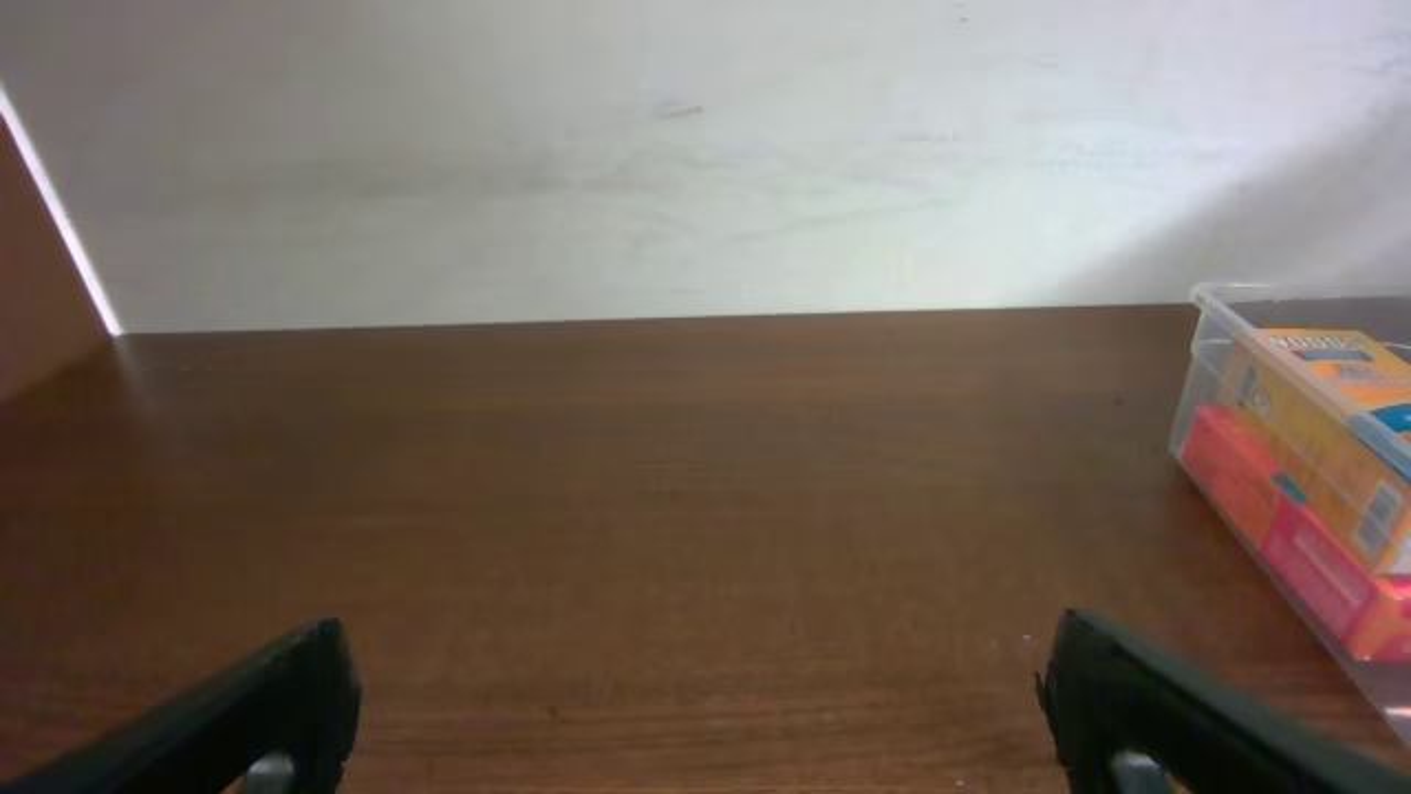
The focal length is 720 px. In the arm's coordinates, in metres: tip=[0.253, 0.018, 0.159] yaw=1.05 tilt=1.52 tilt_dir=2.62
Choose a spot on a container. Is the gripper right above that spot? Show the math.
Container: pixel (1290, 433)
Going straight down, the gripper lands: below the image
Error right in the image: about 0.264 m
Error up in the image: about 0.210 m
Image right, in the arm's axes = (cos(yaw), sin(yaw)) = (cos(1.05), sin(1.05)) = (0.498, 0.867)
Image up, in the arm's axes = (-sin(yaw), cos(yaw)) = (-0.867, 0.498)
Move = error right * image right + error up * image up = 0.264 * (0.498, 0.867) + 0.210 * (-0.867, 0.498) = (-0.051, 0.333) m
New position = tip + move = (0.253, 0.018) + (-0.051, 0.333) = (0.202, 0.351) m
Length of the move = sqrt((-0.051)^2 + 0.333^2) = 0.337 m
Lined up (within 0.02 m)? 0.337 >= 0.02, so no
